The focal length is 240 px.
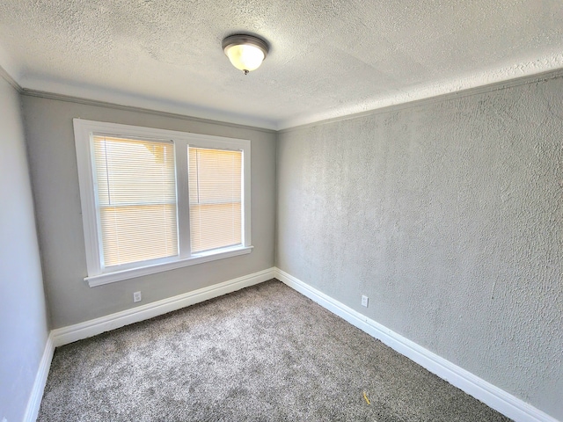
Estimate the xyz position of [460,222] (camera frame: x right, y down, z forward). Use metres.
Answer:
(1.35, 0.09, 1.81)

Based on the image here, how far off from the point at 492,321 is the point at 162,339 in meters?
2.76

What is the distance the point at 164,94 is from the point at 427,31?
2.15m

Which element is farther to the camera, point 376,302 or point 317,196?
point 317,196

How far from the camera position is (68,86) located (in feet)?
6.68

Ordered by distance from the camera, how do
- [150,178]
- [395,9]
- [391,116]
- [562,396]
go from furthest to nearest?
[150,178] > [391,116] > [562,396] > [395,9]

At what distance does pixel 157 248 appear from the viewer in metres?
2.71

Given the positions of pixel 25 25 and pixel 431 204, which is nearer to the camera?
pixel 25 25

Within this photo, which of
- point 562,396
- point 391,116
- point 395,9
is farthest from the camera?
point 391,116

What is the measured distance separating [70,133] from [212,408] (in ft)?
8.27

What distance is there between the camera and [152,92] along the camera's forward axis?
2.24 metres

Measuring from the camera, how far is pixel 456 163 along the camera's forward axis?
1808 mm

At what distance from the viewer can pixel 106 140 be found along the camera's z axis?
2309 millimetres

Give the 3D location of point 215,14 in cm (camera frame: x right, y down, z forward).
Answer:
(-31, -93, 114)

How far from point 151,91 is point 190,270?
1.97 m

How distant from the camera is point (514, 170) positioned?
1.56 meters

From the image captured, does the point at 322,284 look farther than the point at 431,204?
Yes

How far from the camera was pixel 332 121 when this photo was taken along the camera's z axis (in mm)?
2729

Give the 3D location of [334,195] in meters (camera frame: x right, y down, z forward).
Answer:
(0.61, -0.18, 2.78)

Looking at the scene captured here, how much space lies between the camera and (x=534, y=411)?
155 cm

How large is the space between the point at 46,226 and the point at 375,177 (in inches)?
119

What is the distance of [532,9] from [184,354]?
10.2ft

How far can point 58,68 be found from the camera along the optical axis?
1739mm
